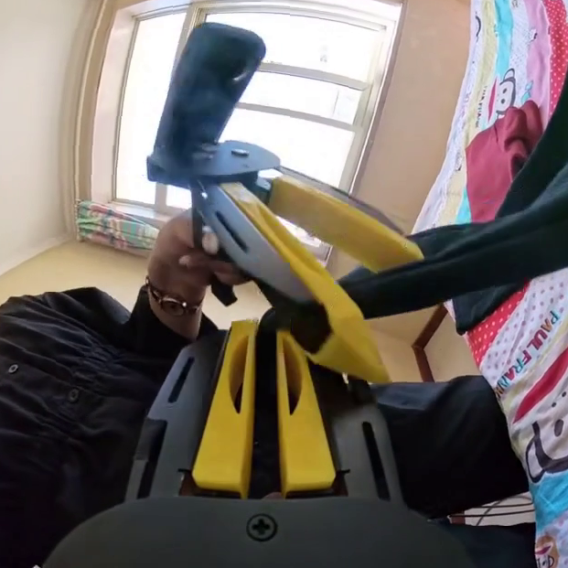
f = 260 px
For my depth test, please say which of the spot at 107,211 and the spot at 200,468 is the farther object.
The spot at 107,211.
how far away is the spot at 203,376 from the spot at 107,211
262.0 cm.
Next: depth of the spot at 484,348 minus depth of the spot at 219,467.
45.7 cm.
Determine whether the spot at 359,443 is located at a distance greater than 4 cm from the camera. Reply YES or NO.
YES.
Tell me which of the spot at 203,376 and the spot at 68,203 is more distant from the lens.
The spot at 68,203.
How much is the distance from the spot at 484,348 to the spot at 359,443?
65.6 cm.
From the spot at 219,467, how far is the spot at 68,203?
309.3 cm.
